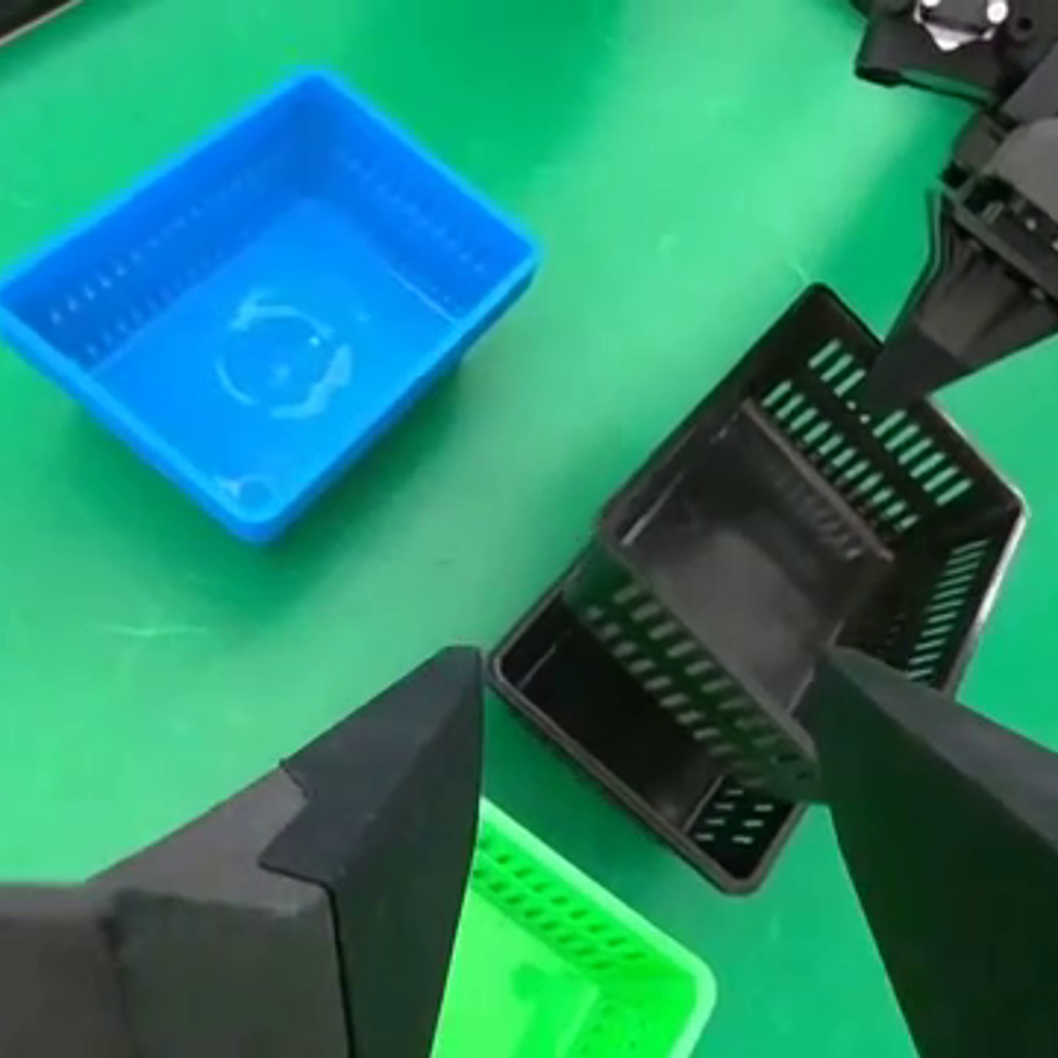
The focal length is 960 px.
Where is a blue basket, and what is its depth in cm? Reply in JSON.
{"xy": [257, 304], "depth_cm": 37.3}
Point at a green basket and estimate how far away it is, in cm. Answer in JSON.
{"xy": [577, 985], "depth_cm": 31.5}
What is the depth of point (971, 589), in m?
0.358
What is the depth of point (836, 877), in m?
0.368
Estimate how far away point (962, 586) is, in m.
0.365
